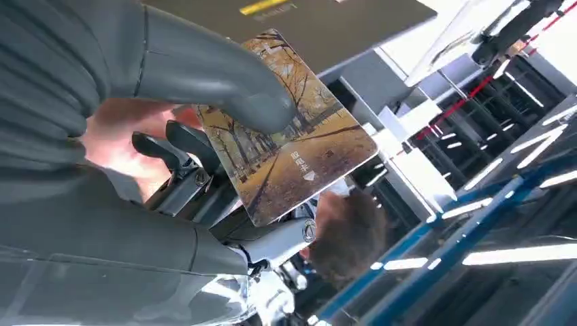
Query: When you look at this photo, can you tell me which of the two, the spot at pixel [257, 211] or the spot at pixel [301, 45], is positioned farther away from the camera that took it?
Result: the spot at pixel [301, 45]
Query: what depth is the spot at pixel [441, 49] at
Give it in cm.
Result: roughly 57.1 cm
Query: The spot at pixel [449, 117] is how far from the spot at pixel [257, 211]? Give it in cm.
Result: roughly 631.4 cm
